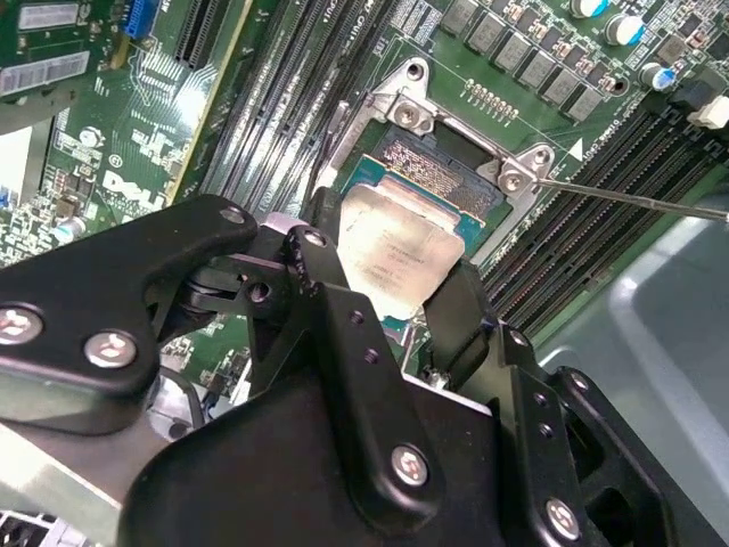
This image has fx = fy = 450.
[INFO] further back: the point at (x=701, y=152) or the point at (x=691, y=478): the point at (x=701, y=152)
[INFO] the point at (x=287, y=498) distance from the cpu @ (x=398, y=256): 10.1 cm
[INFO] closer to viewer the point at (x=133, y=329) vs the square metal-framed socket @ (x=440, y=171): the point at (x=133, y=329)
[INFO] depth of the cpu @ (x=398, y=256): 15.2 cm
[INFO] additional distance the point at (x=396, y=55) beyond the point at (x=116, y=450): 9.1 cm
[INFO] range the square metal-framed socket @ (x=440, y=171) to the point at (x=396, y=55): 4.3 cm
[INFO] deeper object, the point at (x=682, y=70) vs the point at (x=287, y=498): the point at (x=682, y=70)
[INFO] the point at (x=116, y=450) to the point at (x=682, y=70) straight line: 18.9 cm
